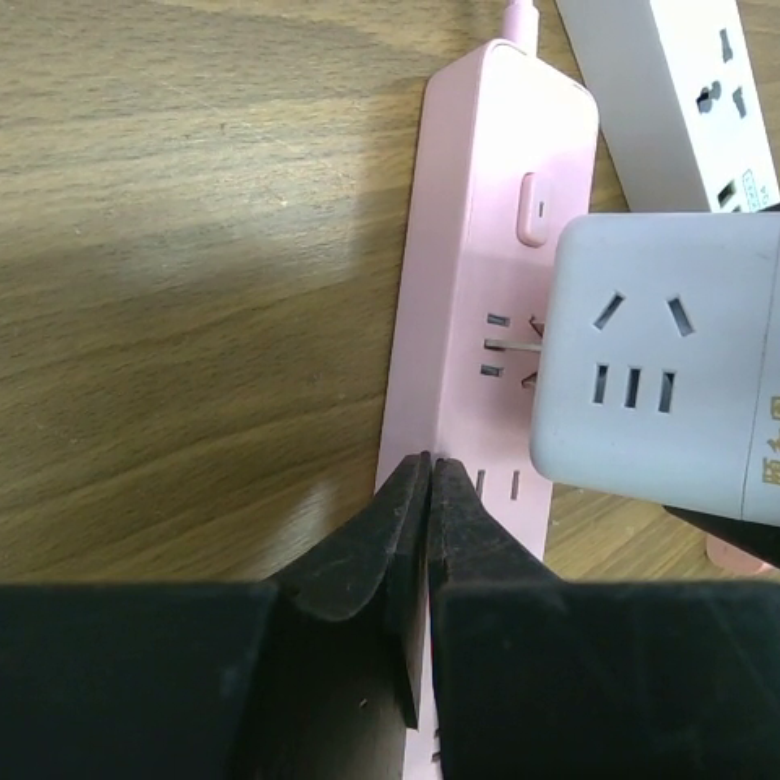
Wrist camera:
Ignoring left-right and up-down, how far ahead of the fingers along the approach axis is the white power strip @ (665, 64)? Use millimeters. Approx. 115 mm.
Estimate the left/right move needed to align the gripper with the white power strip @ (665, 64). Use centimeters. 6.8 cm to the right.
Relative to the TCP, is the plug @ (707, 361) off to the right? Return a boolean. True
